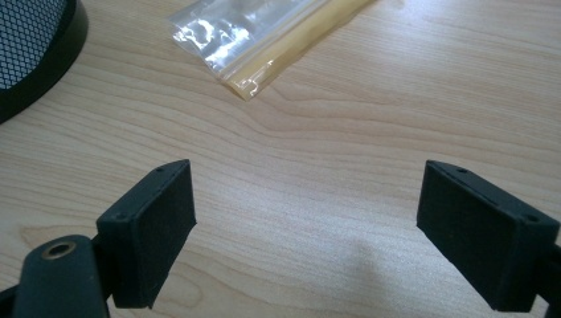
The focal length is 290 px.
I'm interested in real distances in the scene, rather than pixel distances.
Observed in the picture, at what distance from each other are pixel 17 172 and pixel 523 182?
26.7cm

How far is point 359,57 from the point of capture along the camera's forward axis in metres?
0.190

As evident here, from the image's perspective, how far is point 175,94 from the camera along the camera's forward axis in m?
0.182

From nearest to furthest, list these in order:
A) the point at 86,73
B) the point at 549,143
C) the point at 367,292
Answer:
the point at 367,292
the point at 549,143
the point at 86,73

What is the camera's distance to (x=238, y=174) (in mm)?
152

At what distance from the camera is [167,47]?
205 millimetres

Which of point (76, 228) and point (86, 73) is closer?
point (76, 228)

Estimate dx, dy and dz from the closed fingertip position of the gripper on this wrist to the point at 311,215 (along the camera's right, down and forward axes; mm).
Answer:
(6, 21, 26)

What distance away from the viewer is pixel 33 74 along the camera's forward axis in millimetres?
182

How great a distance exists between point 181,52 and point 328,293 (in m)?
0.178

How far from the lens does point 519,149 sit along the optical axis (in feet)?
0.497

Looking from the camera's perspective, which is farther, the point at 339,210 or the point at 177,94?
the point at 177,94

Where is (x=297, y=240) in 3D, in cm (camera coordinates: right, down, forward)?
(0.8, 3.8, 13.3)

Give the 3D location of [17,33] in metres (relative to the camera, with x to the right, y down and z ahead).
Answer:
(-0.158, -0.075, 0.173)

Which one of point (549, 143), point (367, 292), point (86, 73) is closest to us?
point (367, 292)

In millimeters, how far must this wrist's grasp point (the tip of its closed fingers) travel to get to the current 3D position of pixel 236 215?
46

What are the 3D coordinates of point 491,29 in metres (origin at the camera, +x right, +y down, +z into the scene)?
(0.147, -0.089, 0.198)

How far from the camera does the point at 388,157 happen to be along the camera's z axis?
15.3cm

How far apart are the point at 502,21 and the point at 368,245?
19.2 cm

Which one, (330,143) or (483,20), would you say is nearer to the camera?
(330,143)

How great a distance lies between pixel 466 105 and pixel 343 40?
0.290 ft

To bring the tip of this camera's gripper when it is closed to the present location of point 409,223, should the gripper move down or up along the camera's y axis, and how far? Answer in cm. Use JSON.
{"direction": "down", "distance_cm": 2.4}

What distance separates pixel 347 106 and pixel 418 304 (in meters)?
0.106

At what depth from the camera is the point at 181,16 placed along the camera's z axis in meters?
0.195

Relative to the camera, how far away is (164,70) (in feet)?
0.632

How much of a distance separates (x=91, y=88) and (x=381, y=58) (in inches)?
7.56

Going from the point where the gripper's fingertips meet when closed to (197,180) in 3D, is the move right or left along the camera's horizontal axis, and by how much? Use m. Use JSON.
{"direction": "left", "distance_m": 0.052}
